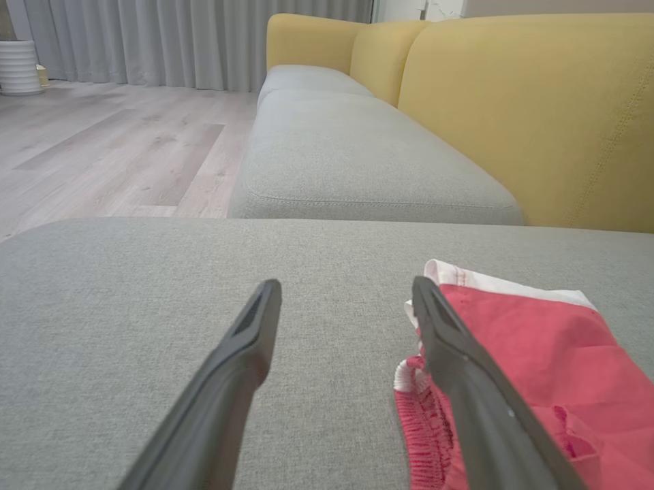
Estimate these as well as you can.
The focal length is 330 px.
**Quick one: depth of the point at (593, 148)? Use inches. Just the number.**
21.6

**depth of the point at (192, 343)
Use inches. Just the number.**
9.1

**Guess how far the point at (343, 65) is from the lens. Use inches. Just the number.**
101.2

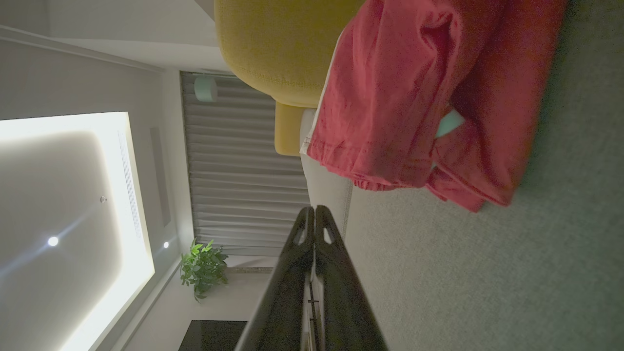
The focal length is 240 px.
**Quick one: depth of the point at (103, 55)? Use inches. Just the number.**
85.8

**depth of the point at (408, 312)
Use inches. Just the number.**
8.7

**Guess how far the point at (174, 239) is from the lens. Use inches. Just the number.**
166.1

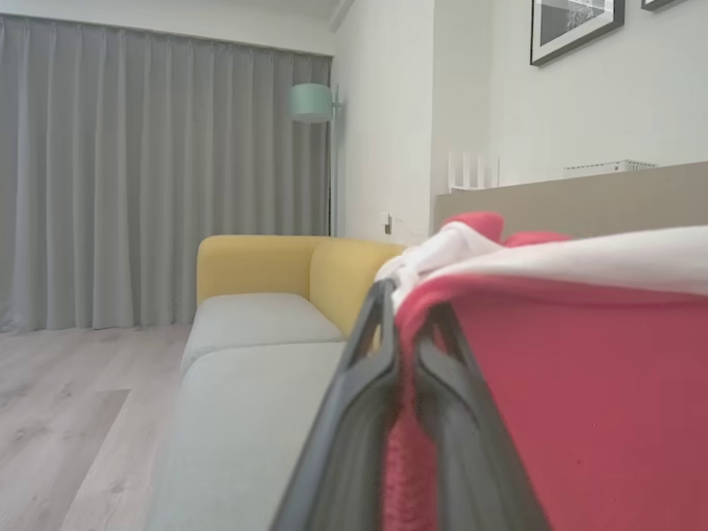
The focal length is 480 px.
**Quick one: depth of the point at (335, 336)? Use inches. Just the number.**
70.2

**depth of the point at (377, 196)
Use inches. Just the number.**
104.5

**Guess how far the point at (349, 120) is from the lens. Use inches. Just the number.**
128.5

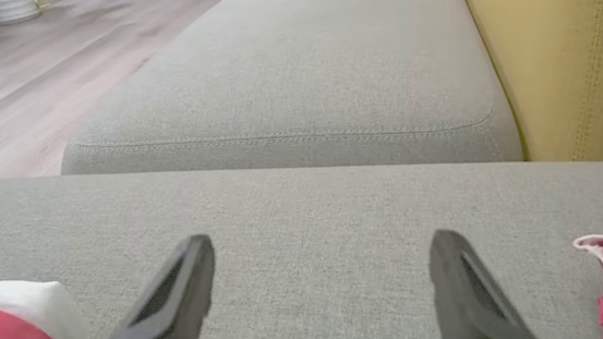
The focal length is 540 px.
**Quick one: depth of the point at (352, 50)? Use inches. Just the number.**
29.1

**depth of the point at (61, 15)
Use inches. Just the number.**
133.4

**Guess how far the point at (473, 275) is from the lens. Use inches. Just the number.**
3.7

